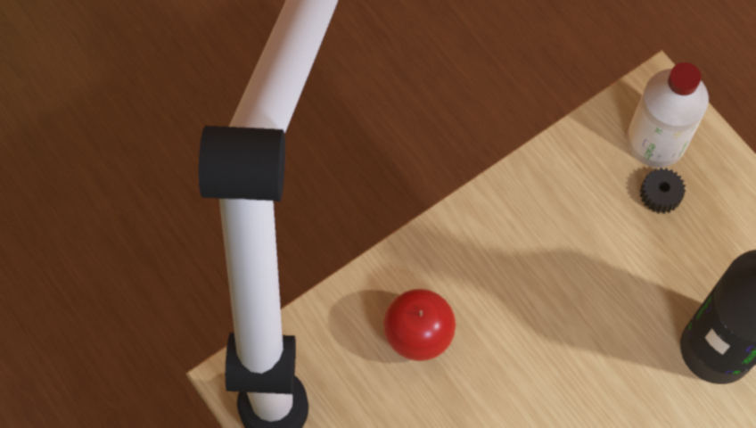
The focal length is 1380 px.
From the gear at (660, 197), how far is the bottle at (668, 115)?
Roughly 0.3 ft
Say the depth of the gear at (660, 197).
Roughly 4.7 ft
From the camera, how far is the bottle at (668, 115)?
Roughly 4.5 ft
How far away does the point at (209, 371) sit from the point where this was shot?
Roughly 4.5 ft
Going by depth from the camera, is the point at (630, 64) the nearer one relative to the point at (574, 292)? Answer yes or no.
No
